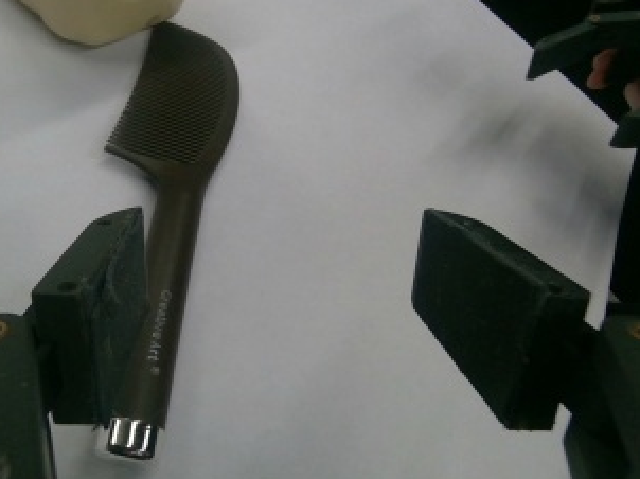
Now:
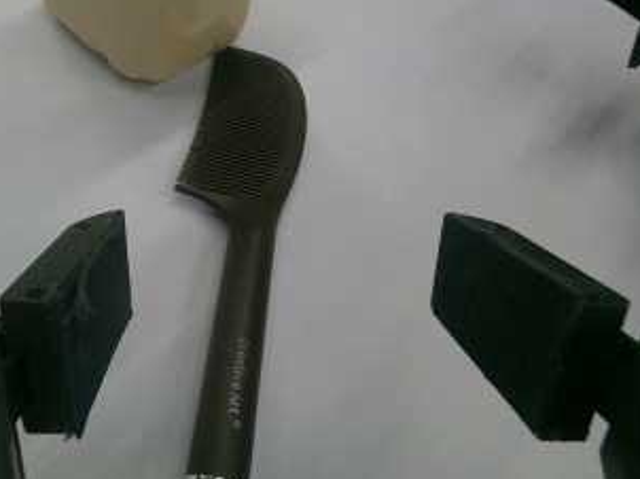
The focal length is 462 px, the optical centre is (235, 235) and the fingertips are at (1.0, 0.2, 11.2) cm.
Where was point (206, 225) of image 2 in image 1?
[135, 185]
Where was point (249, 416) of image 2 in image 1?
[167, 365]
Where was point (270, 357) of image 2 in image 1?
[192, 315]
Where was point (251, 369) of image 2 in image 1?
[171, 320]
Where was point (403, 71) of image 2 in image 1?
[332, 66]
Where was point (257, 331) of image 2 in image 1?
[179, 285]
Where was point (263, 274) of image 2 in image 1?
[190, 233]
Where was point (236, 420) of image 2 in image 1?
[154, 367]
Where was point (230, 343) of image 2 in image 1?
[153, 295]
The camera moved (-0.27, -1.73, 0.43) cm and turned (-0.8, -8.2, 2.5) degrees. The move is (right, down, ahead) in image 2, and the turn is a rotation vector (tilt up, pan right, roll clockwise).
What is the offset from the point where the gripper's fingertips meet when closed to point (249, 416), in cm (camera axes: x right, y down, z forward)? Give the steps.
Match in image 1: (167, 365)
Lens distortion: small
Corrected for the turn = (167, 365) rotated by (0.8, 8.2, -2.5) degrees = (239, 358)
Parallax in y = 358 - 416 = -58 px
Pixels from centre = 358 - 235 = 123 px
Depth = (focal length · move down - pixels from centre · move ahead) / parallax = (462 · (-1.73) - 123 · 0.43) / (-58) = (-799.26 - 52.89) / (-58) = -852.15 / (-58) = 14.7 cm
Right of the camera = (x - centre x) · depth / focal length = (249 - 235) · 14.7 / 462 = 0.4 cm
Down from the camera = (y - centre y) · depth / focal length = (416 - 235) · 14.7 / 462 = 5.8 cm
From the fingertips = (right, down, depth) - fingertips = (0.4, 5.8, 14.7) - (1.0, 0.2, 11.2) = (-0.6, 5.6, 3.5) cm
Is that point where the fingertips would close? no
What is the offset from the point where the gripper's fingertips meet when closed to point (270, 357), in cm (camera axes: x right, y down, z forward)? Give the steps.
Match in image 1: (192, 315)
Lens distortion: small
Corrected for the turn = (192, 315) rotated by (0.8, 8.2, -2.5) degrees = (262, 309)
Parallax in y = 309 - 357 = -48 px
Pixels from centre = 309 - 235 = 74 px
Depth = (focal length · move down - pixels from centre · move ahead) / parallax = (462 · (-1.73) - 74 · 0.43) / (-48) = (-799.26 - 31.82) / (-48) = -831.08 / (-48) = 17.3 cm
Right of the camera = (x - centre x) · depth / focal length = (270 - 235) · 17.3 / 462 = 1.3 cm
Down from the camera = (y - centre y) · depth / focal length = (357 - 235) · 17.3 / 462 = 4.6 cm
From the fingertips = (right, down, depth) - fingertips = (1.3, 4.6, 17.3) - (1.0, 0.2, 11.2) = (0.3, 4.4, 6.1) cm
Is that point where the fingertips would close? no
